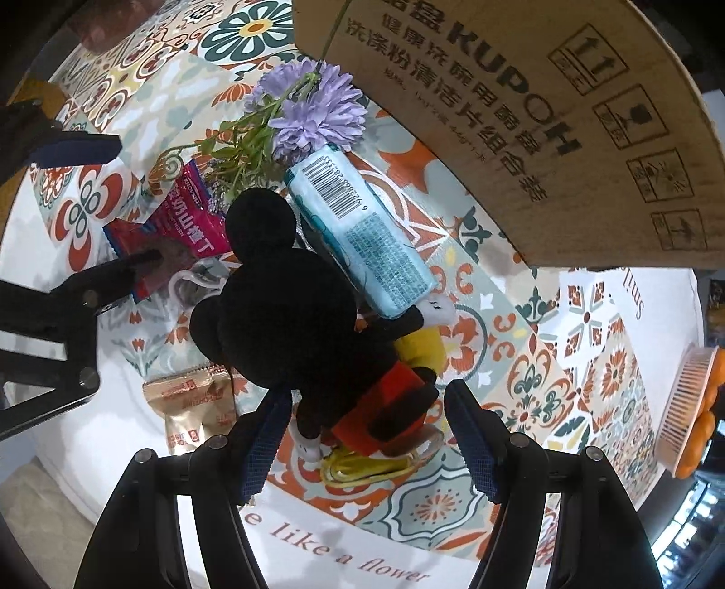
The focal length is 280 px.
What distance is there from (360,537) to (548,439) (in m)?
0.181

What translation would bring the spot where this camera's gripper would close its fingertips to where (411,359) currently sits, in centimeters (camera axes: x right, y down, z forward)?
(2.1, -1.3, 0.6)

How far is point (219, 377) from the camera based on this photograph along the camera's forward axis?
0.144 meters

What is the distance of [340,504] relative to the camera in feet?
0.551

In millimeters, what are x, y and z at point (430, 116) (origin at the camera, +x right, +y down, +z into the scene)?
(33, -103, 118)

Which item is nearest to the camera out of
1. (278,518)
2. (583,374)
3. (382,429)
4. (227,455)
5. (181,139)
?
(227,455)

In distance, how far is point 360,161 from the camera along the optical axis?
0.146m

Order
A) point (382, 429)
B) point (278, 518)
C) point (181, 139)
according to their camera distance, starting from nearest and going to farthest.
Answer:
point (382, 429), point (181, 139), point (278, 518)

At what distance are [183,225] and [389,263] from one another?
0.346 ft

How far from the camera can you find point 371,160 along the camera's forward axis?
0.483 ft

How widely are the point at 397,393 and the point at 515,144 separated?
115 mm

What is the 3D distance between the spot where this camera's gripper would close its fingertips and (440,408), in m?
0.067

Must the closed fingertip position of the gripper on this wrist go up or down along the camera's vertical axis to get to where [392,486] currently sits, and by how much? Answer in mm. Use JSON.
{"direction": "down", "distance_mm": 88}

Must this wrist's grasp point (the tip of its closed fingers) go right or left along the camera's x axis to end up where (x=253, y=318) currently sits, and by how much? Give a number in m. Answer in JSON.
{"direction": "left", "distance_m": 0.044}

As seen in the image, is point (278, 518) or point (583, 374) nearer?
point (278, 518)

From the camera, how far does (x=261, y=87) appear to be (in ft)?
0.314

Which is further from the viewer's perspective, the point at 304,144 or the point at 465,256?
the point at 465,256

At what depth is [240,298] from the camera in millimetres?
101

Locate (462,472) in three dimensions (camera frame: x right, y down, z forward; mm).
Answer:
(73, 121, 178)

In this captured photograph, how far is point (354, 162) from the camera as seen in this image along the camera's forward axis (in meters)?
0.146

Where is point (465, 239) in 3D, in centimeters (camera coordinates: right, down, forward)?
(6.0, -4.4, 16.0)

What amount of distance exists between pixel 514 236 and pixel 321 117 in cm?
12.9

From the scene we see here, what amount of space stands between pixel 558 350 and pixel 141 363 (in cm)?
30.3

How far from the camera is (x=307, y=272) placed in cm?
10.4

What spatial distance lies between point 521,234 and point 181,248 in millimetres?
190

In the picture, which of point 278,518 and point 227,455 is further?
point 278,518

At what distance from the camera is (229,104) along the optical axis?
13.0 cm
